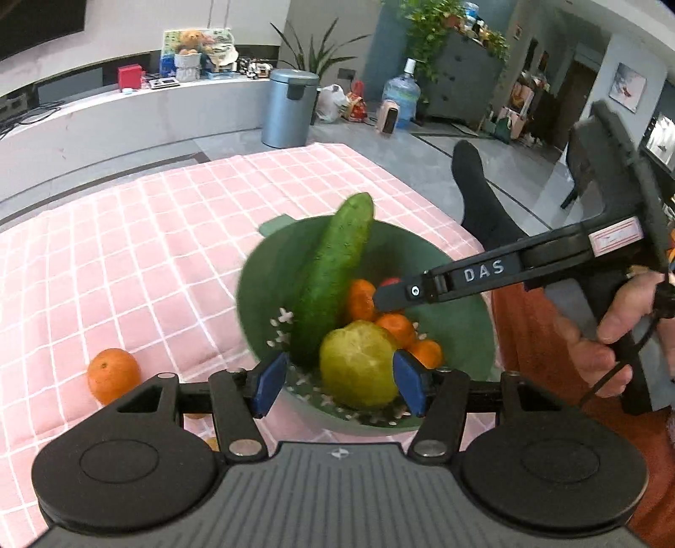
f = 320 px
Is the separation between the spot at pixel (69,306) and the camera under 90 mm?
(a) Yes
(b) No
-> (b) No
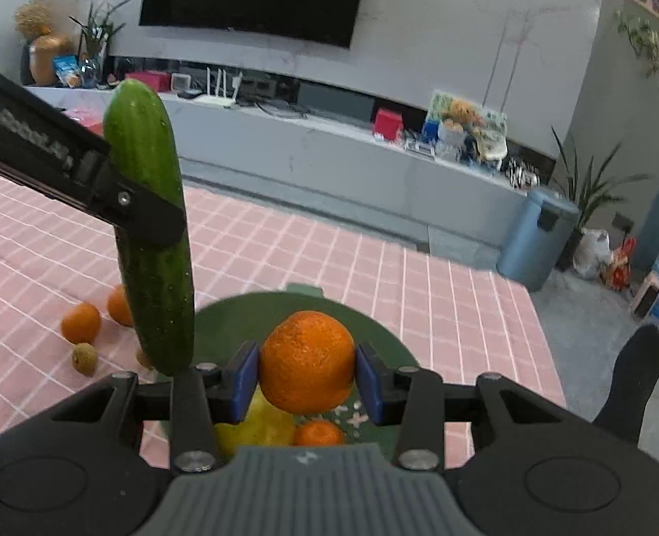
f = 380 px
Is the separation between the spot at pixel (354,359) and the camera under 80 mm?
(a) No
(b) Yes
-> (a) No
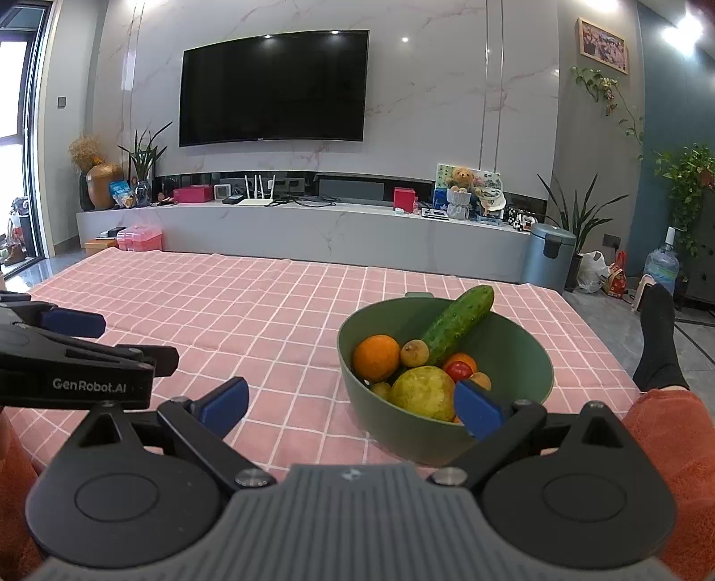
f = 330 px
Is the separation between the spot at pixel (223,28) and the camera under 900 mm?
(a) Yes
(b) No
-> (b) No
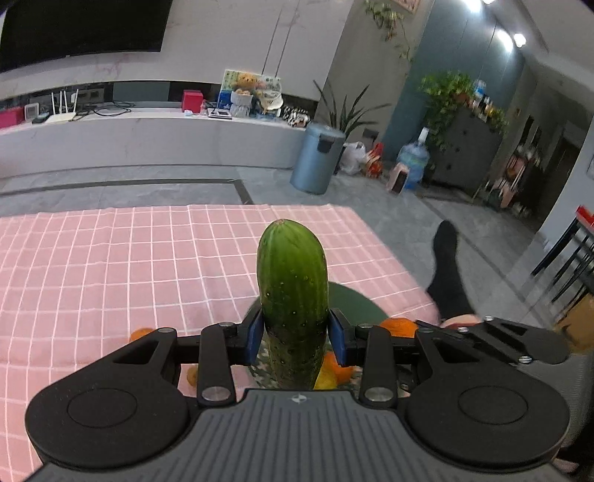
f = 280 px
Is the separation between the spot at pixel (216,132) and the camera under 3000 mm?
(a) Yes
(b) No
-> (a) Yes
